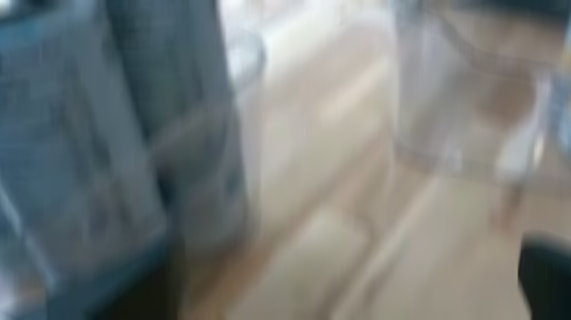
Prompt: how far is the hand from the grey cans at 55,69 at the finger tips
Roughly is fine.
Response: 106 millimeters

